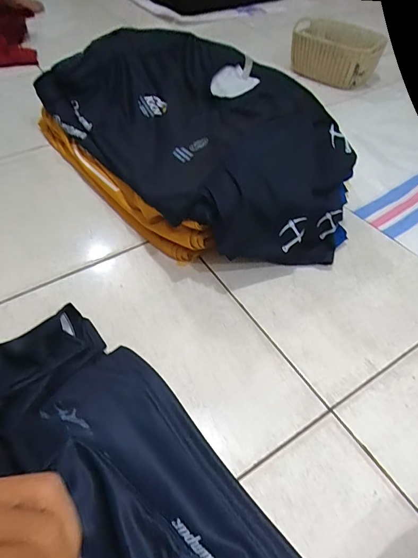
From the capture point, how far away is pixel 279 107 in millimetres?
582

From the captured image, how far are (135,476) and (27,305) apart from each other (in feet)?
1.16

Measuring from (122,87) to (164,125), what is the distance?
11.7cm

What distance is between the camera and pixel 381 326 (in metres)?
0.56

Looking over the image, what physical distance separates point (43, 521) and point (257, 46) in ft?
4.14

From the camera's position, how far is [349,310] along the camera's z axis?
0.58m

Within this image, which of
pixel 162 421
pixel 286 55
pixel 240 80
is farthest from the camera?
pixel 286 55

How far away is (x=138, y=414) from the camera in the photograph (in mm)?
352

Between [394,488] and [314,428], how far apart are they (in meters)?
0.10

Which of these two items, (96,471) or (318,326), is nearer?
(96,471)

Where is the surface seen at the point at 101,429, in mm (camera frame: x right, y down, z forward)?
(-95, 132, 335)

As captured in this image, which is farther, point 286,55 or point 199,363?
point 286,55

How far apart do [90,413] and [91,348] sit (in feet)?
0.54

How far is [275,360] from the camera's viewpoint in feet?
1.76

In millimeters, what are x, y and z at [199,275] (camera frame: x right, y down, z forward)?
(-15, -6, 620)

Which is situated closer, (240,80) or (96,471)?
(96,471)

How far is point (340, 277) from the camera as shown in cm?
61.7

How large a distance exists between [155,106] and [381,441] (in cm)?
65.4

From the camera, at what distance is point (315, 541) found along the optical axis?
1.324ft

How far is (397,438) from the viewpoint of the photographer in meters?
0.47

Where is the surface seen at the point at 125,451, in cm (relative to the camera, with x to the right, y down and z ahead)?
(-7.2, 14.9, 33.0)

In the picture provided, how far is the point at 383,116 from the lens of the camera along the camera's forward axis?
948 mm

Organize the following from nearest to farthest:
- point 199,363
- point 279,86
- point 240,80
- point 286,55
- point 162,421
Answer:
point 162,421
point 199,363
point 279,86
point 240,80
point 286,55
